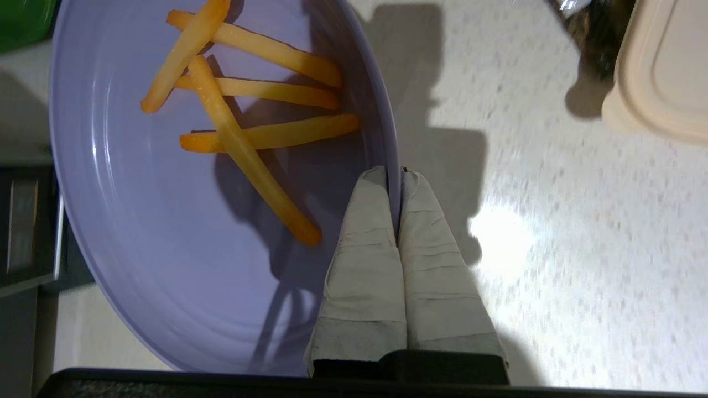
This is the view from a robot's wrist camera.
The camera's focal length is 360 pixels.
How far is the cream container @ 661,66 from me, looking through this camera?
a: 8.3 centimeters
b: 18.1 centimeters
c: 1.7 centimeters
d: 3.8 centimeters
b
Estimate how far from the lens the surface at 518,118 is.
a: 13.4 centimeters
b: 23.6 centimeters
b
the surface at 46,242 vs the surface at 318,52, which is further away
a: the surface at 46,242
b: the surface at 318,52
a
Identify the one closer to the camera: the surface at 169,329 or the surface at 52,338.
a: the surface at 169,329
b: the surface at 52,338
a
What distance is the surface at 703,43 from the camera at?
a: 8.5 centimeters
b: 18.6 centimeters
b
